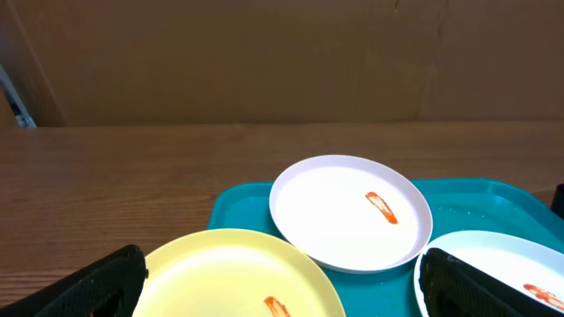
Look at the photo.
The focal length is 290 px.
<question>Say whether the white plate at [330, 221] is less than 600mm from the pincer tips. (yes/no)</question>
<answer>yes</answer>
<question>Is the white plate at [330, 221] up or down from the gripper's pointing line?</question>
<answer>down</answer>
